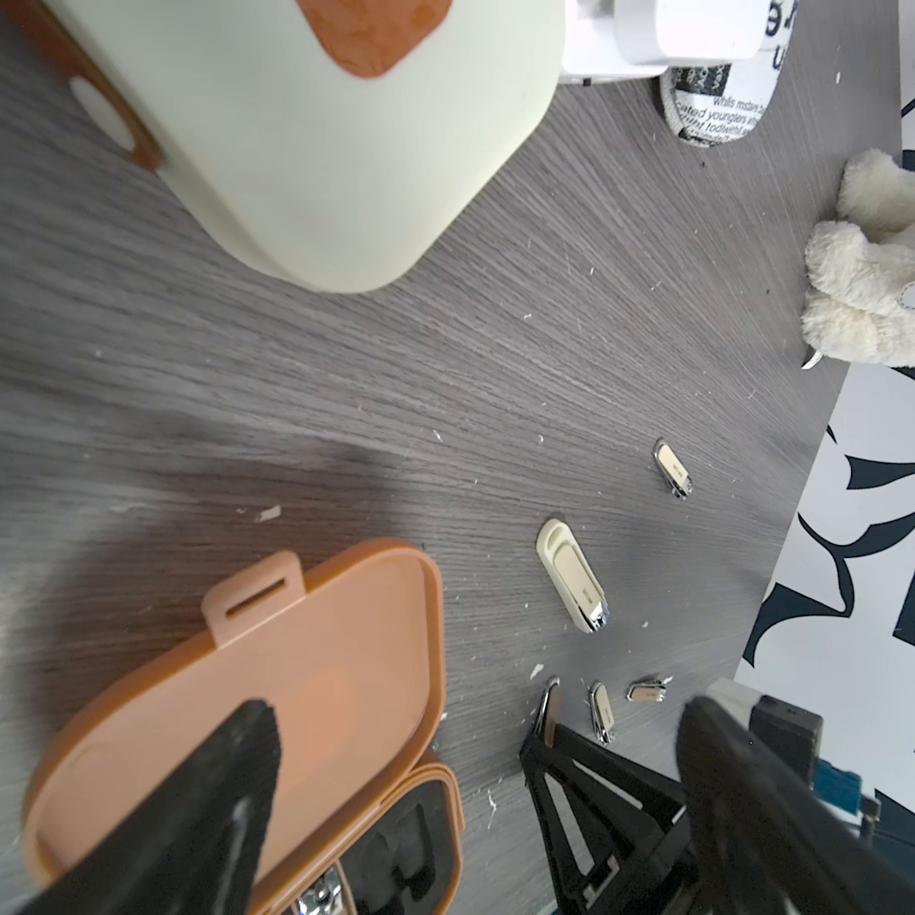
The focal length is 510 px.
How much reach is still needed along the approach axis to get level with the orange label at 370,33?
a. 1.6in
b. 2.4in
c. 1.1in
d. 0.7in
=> b.
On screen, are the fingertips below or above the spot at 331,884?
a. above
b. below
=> a.
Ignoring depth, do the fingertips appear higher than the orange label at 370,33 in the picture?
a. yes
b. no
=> b.
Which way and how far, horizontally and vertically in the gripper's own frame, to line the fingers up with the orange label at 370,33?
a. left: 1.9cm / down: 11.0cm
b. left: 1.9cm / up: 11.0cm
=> b.
